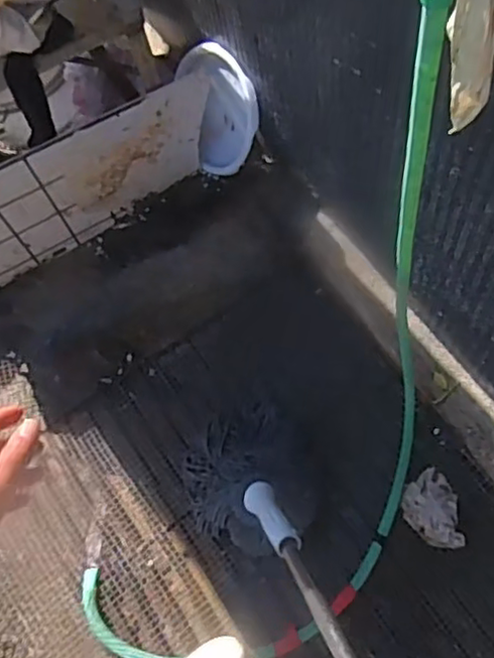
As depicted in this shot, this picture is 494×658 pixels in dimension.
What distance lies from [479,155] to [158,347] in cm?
95.5

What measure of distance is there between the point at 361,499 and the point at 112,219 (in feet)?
2.932

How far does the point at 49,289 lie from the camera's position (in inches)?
65.84

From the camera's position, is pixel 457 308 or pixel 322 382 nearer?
pixel 457 308

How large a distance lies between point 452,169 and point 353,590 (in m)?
0.834

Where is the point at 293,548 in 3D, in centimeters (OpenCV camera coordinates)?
(8.1, 34.4, 110.2)

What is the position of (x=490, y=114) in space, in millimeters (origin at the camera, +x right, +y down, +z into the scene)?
(295, -260, 740)

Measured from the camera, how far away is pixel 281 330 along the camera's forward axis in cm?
152.7

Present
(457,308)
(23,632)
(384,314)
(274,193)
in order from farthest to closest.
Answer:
(274,193) > (384,314) > (23,632) > (457,308)

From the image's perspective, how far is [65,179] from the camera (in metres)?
1.461

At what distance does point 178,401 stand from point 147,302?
27.1 cm

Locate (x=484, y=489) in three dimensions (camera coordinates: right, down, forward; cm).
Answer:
(49.3, 32.6, 135.7)

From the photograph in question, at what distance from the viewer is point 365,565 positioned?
1.328 meters

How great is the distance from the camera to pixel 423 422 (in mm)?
1427

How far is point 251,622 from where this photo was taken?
4.361ft

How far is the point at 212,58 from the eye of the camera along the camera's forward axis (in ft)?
5.118

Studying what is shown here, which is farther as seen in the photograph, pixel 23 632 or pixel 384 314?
pixel 384 314

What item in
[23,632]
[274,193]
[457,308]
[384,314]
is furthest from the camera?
[274,193]

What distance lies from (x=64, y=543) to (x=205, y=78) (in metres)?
1.013

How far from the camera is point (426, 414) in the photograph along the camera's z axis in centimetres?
142.7

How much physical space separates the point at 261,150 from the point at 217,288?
1.266 feet

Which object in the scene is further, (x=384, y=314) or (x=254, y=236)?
(x=254, y=236)

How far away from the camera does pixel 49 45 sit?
1183 mm
